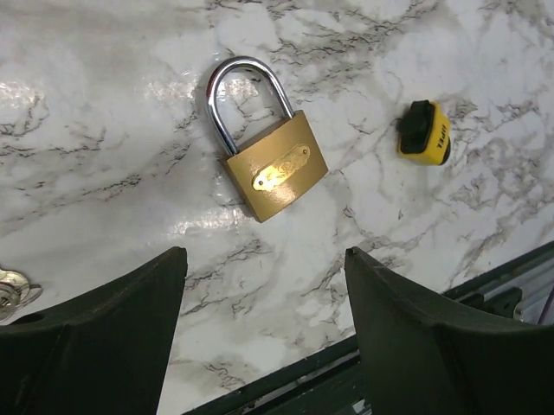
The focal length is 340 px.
(1) How far back from the lens is the shackle? Answer in a sentence.
Solution: From where the picture was taken, the shackle is about 206 mm away.
(2) In the real world, how long is the brass padlock? Answer in a sentence.
Solution: At its longest, the brass padlock measures roughly 99 mm.
(3) So how far away from us is the brass padlock in this picture? Answer in a sentence.
Solution: In camera coordinates, the brass padlock has a depth of 223 mm.
